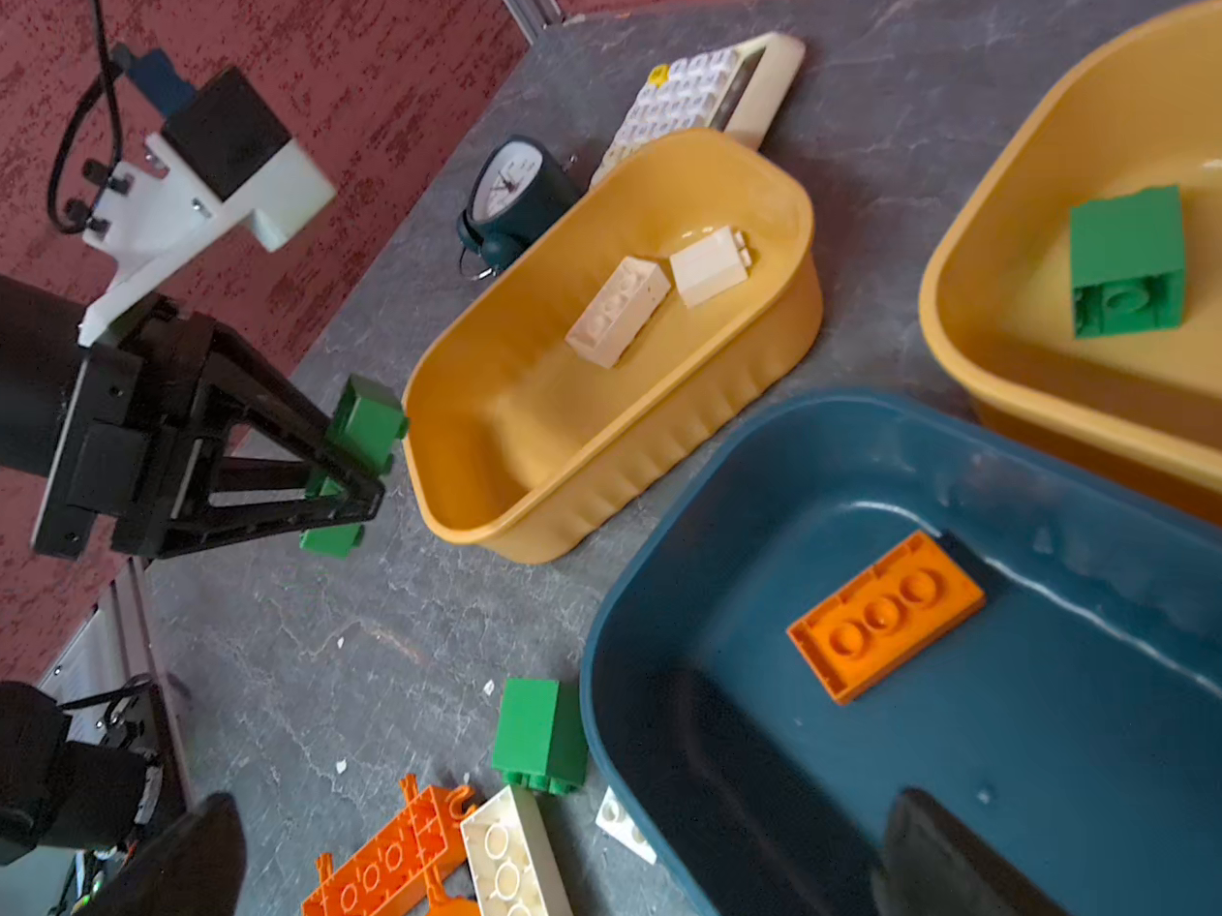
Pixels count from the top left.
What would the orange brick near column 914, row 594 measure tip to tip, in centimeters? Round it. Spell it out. Six centimetres
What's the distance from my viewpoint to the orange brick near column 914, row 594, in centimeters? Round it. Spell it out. Twenty-five centimetres
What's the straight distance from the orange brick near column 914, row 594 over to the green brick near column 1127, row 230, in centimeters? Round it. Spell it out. Fifteen centimetres
